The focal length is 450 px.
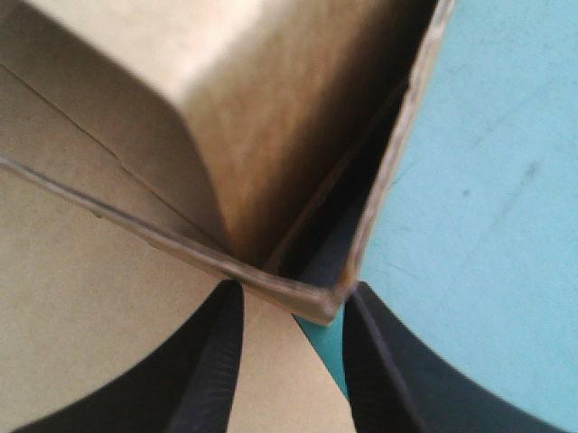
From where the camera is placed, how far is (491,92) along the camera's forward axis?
258 millimetres

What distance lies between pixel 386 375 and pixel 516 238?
0.621 ft

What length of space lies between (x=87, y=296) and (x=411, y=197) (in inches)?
7.26

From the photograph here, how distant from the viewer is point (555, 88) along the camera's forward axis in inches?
10.05

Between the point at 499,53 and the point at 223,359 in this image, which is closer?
the point at 223,359

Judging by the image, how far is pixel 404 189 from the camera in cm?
24.7

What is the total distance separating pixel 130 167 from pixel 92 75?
0.219 feet

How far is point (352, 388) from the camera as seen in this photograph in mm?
107

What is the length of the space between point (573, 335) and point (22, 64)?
0.348 metres

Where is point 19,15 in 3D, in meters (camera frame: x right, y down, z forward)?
(-0.175, -0.117, 0.293)

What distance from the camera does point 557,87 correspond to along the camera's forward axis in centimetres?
25.5

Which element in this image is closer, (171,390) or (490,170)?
(171,390)

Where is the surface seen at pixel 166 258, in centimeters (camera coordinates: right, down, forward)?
(-6.6, 3.5, 24.5)

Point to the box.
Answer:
[316,302]

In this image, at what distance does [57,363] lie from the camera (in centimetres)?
23.4

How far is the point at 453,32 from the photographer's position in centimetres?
27.0

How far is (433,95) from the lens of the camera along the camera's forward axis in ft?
0.854

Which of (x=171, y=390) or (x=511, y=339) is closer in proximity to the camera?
(x=171, y=390)
